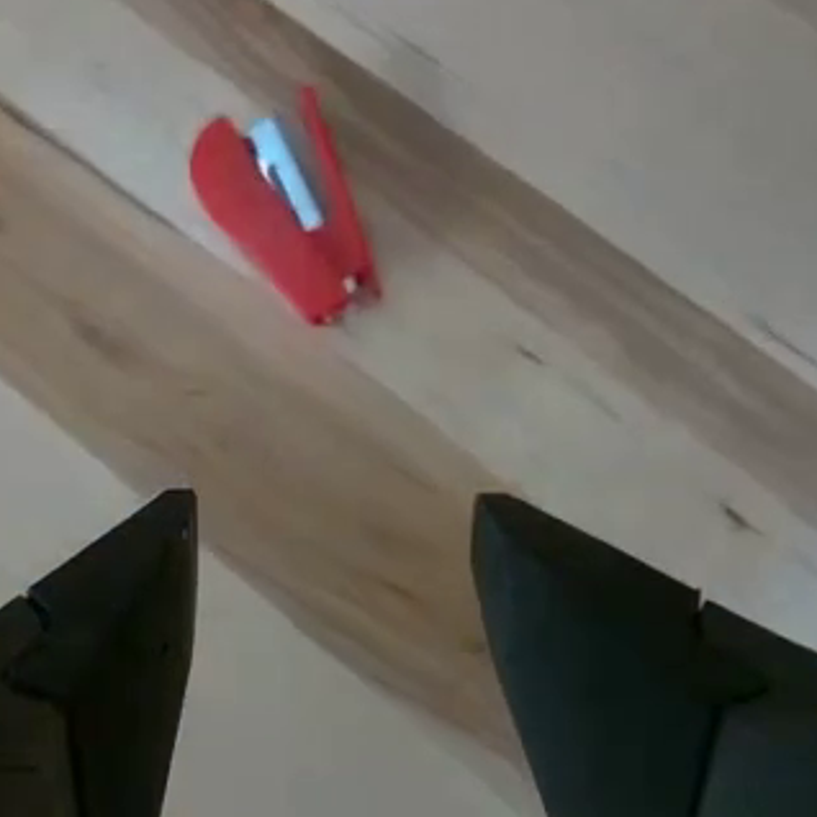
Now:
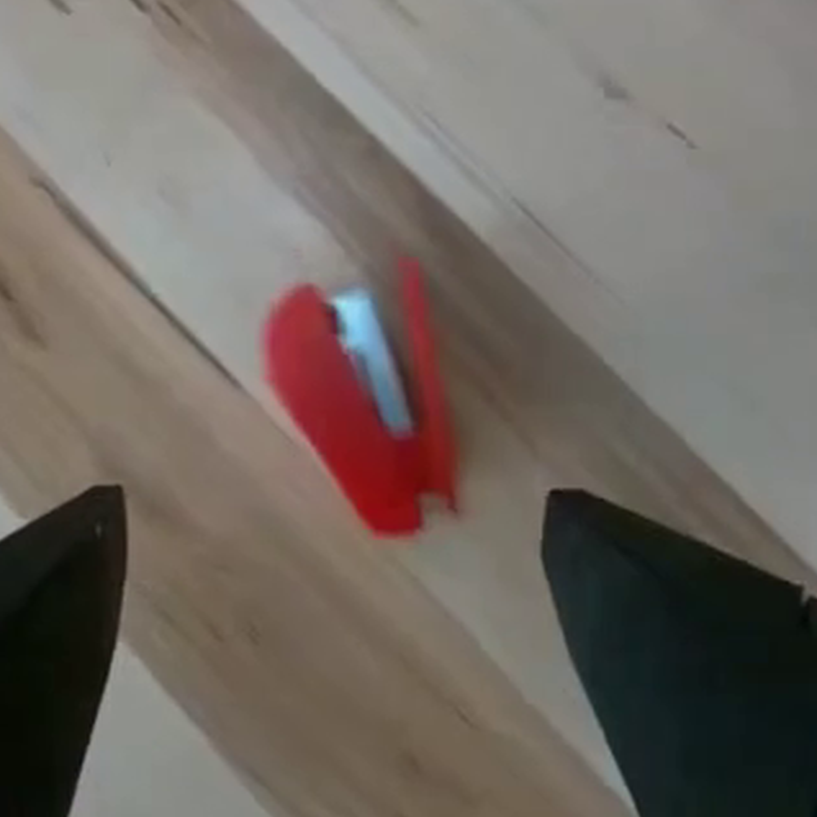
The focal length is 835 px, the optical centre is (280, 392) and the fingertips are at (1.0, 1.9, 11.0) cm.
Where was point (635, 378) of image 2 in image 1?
[521, 169]
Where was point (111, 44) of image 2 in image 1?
out of view
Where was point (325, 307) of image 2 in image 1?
[238, 135]
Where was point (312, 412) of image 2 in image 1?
[240, 227]
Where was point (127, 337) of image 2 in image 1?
[79, 211]
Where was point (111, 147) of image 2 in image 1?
[40, 50]
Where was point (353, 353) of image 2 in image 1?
[268, 170]
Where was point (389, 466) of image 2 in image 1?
[313, 256]
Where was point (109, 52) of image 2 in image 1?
out of view
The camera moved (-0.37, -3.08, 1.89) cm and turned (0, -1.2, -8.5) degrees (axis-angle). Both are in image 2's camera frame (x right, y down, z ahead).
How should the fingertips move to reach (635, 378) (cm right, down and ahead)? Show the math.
In image 1: (521, 169)
Lens distortion: small
With the camera's turn undone = (521, 169) rotated by (0, 1.2, 8.5) degrees = (571, 207)
Shift in y = 207 − 378 = -171 px
Pixels from centre = 207 − 392 = -185 px
Depth = (focal length × move down − pixels from centre × move ahead) / shift = (835 × (-3.08) − (-185) × 1.89) / (-171) = (-2571.8 − (-349.65)) / (-171) = -2222.15 / (-171) = 13.0 cm
Right of the camera = (x − centre x) × depth / focal length = (635 − 280) × 13.0 / 835 = 5.5 cm
Down from the camera = (y − centre y) × depth / focal length = (378 − 392) × 13.0 / 835 = -0.2 cm
From the fingertips = (right, down, depth) − fingertips = (5.5, -0.2, 13.0) − (1.0, 1.9, 11.0) = (4.5, -2.1, 2.0) cm
Would closing now pinch that exact spot? no
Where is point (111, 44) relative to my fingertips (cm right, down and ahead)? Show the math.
In image 1: out of view, so can't triangulate
Depth ≈ 14.5 cm
Right of the camera = (x − centre x) × depth / focal length = (111 − 280) × 14.5 / 835 = -2.9 cm
Down from the camera = (y − centre y) × depth / focal length = (44 − 392) × 14.5 / 835 = -6.0 cm
From the fingertips = (right, down, depth) − fingertips = (-2.9, -6.0, 14.5) − (1.0, 1.9, 11.0) = (-3.9, -7.9, 3.5) cm
Would closing now pinch that exact spot? no
